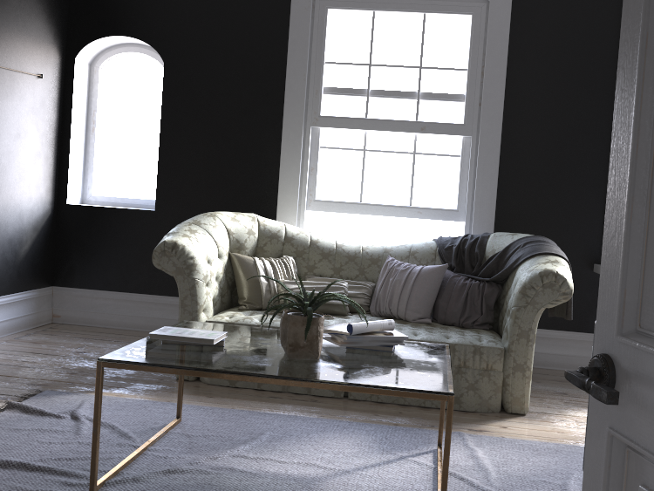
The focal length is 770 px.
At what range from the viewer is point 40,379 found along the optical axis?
16.5 feet

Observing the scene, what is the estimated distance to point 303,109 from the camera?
21.5 ft

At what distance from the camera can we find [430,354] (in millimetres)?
3746

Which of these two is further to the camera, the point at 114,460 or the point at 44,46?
the point at 44,46

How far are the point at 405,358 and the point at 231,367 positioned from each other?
87 cm

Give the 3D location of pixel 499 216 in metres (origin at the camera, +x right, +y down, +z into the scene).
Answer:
(1.46, -0.24, 6.51)

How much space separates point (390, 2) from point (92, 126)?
300cm

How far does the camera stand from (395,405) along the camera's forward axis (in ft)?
16.2

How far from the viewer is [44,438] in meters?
3.87

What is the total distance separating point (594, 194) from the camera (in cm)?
640

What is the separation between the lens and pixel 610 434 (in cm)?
136

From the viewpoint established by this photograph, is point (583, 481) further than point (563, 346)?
No

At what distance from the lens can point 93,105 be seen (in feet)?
23.9

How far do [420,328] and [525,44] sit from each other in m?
2.70

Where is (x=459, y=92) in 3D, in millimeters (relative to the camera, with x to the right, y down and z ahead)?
(1108, -1286, 6432)

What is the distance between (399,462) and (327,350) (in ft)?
2.29

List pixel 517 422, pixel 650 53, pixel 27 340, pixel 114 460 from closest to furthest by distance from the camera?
pixel 650 53
pixel 114 460
pixel 517 422
pixel 27 340

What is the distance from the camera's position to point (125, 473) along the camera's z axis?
346 cm

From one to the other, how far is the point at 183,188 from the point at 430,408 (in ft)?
10.3

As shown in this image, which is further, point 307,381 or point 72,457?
point 72,457

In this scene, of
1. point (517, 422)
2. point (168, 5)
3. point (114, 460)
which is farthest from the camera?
point (168, 5)

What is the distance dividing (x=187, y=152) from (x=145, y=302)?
1390mm

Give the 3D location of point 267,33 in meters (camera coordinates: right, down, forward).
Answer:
(-0.52, -1.85, 6.72)
